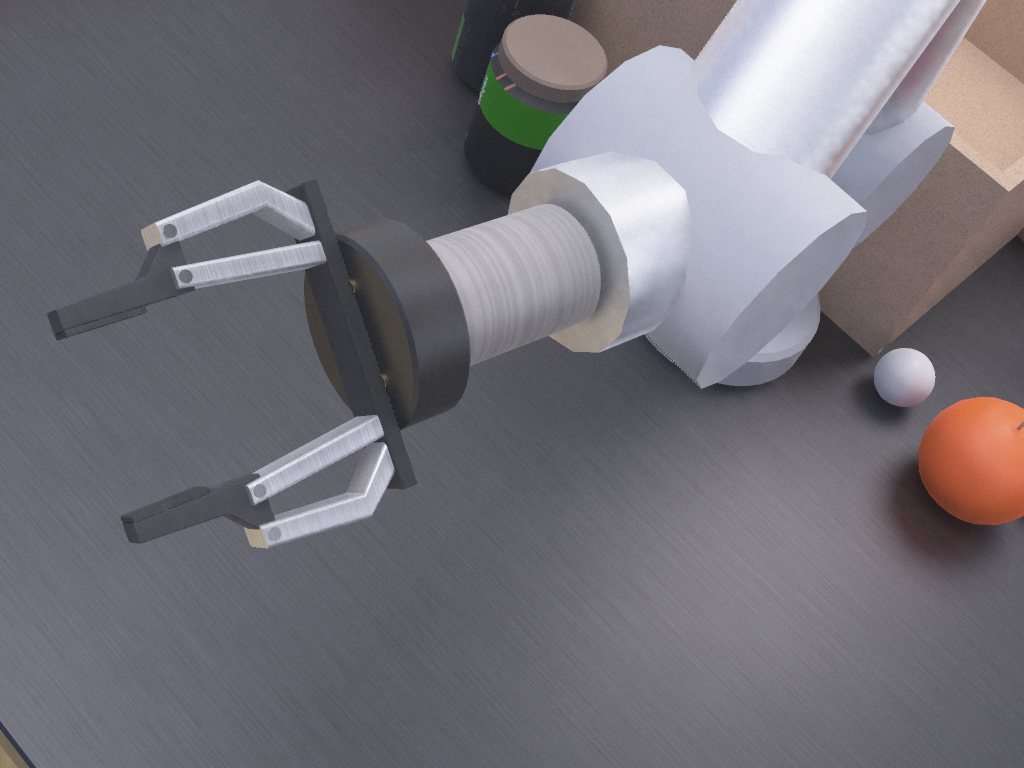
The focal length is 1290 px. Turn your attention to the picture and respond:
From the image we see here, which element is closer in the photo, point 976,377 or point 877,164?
point 877,164

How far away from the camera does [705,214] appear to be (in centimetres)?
49.0

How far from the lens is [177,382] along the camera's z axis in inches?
29.27

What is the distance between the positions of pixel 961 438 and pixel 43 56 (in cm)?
64.7

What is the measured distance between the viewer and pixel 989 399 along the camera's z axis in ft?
2.666

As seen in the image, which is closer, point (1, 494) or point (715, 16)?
point (1, 494)

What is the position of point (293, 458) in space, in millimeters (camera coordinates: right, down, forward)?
(-73, 25, 430)

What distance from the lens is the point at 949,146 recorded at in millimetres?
783

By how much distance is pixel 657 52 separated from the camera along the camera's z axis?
0.522 meters

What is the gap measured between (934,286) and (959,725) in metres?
0.284

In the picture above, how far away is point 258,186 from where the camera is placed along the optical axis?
0.426 metres

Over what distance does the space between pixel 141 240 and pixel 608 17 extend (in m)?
0.369

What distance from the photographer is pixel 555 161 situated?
51.6cm

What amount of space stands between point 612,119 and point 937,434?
403mm

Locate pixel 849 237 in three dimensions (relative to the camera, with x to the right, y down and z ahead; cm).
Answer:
(13.8, -6.0, 52.7)

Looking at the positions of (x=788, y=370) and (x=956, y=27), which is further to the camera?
(x=788, y=370)

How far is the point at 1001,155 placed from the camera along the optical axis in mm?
1074

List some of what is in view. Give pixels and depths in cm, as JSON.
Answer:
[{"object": "jar", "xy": [529, 95], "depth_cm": 83.0}]
